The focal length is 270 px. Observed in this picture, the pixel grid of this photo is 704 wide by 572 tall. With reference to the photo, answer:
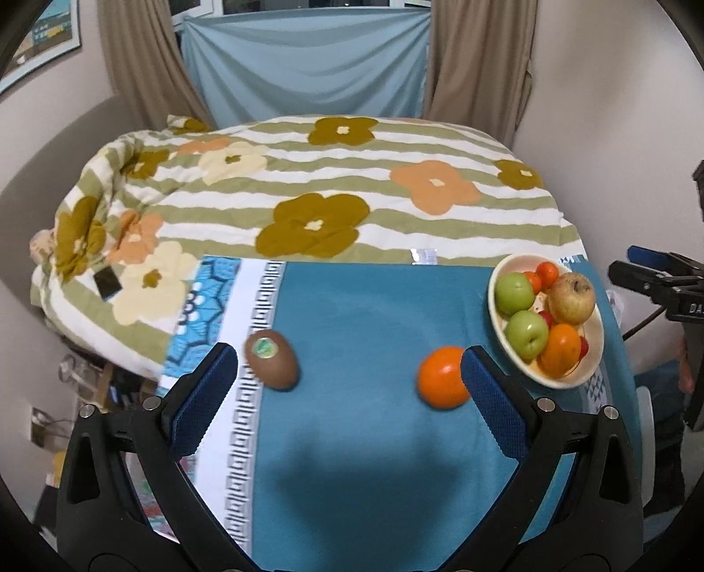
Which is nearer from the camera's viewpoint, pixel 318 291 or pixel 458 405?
pixel 458 405

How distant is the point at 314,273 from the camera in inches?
13.83

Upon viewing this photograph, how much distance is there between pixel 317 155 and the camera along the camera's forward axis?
891 mm

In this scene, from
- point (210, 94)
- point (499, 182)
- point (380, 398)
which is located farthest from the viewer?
point (210, 94)

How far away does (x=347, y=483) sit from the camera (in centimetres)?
19.4

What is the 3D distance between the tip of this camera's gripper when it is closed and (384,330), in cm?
17.7

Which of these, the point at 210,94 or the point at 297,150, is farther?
the point at 210,94

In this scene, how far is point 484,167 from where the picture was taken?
34.33 inches

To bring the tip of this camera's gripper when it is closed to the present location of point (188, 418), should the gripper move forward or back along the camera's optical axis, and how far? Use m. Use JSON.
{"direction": "back", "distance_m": 0.068}

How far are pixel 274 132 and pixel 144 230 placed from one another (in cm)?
64.7

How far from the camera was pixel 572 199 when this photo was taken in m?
0.81

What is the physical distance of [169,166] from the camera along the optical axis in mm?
824

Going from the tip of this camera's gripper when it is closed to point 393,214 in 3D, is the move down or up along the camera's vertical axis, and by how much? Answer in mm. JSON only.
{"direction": "up", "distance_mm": 180}

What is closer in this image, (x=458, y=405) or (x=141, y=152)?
(x=458, y=405)

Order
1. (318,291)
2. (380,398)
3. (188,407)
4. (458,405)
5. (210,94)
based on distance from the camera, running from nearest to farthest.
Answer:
(188,407) < (458,405) < (380,398) < (318,291) < (210,94)

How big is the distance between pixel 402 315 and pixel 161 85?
1.69 m

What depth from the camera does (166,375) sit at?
0.810 feet

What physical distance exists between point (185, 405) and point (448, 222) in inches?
28.66

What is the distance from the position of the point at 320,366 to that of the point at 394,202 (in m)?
0.56

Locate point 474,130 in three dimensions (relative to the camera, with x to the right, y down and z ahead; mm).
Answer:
(621, -691, 1115)

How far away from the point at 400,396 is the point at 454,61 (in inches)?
54.44

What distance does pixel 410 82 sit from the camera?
1.19 meters

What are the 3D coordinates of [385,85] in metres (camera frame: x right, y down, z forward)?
(0.192, -0.986, 1.206)

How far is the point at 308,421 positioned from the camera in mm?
234

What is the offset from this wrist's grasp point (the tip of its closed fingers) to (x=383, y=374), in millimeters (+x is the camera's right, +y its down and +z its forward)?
(35, 75, 135)

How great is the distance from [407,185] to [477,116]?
2.975 feet

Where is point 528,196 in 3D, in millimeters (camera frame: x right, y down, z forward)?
(608, -249, 753)
